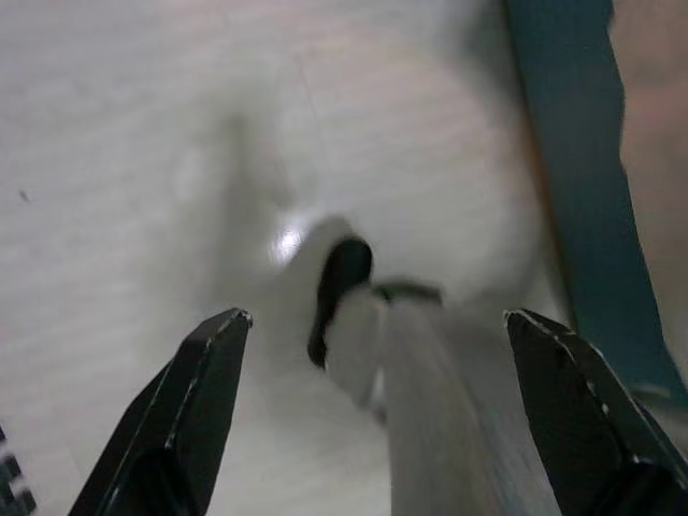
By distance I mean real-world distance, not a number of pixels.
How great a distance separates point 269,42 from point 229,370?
0.58 m

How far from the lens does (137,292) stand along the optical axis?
1.859 feet

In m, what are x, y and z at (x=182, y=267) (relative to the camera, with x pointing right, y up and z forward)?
(-0.210, -0.013, 0.566)

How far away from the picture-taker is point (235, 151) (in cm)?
57.6

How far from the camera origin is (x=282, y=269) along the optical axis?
59.2 centimetres

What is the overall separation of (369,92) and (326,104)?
62 millimetres

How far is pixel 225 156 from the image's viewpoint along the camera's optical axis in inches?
22.65

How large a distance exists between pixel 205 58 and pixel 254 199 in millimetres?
195

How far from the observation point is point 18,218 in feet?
1.79

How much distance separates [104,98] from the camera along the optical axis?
1.839 feet

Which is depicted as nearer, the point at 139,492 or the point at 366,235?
the point at 139,492

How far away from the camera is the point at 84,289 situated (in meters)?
0.56

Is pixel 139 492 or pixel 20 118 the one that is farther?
pixel 20 118

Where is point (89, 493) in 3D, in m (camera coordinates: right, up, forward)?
(-0.036, -0.033, 0.061)

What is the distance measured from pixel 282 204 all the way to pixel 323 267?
10.0 cm

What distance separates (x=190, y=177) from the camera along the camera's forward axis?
0.57 meters

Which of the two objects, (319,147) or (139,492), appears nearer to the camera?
(139,492)

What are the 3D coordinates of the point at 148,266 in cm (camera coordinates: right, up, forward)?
(-25.4, -1.2, 56.8)

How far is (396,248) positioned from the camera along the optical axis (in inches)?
23.55

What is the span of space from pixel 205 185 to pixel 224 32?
0.666 feet

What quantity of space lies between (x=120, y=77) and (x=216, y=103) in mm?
124
